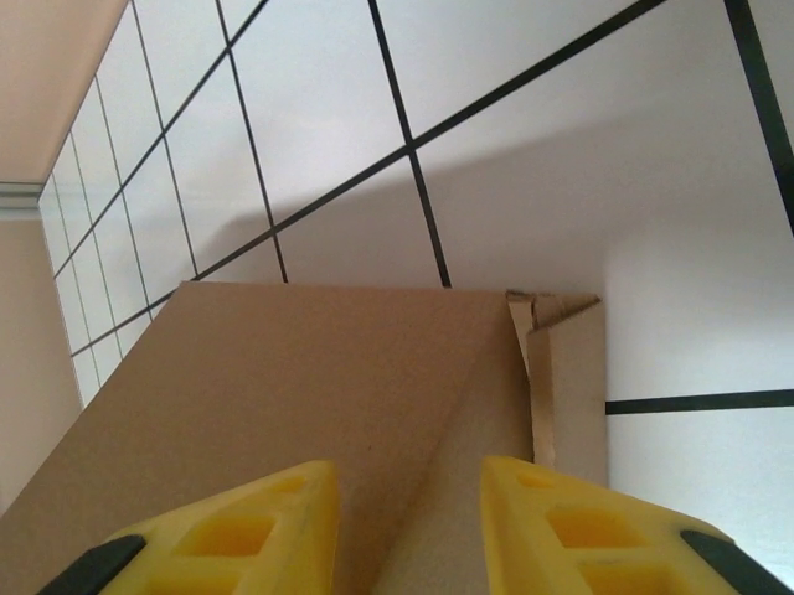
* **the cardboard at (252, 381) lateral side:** Left.
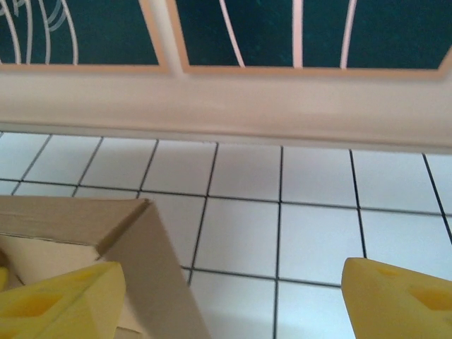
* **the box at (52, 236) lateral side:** Left.
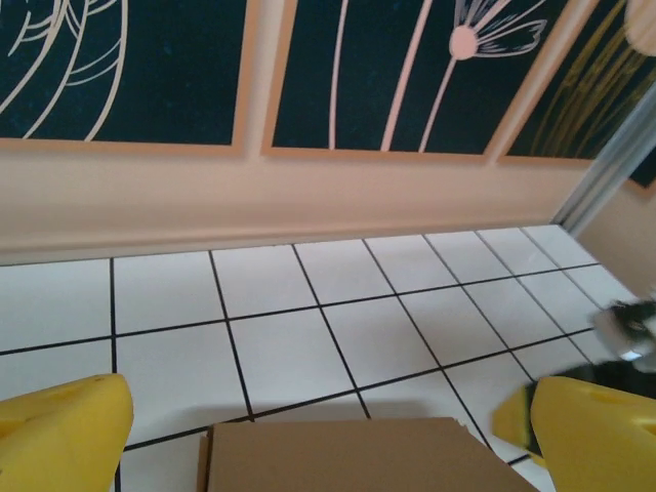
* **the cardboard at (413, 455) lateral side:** Right.
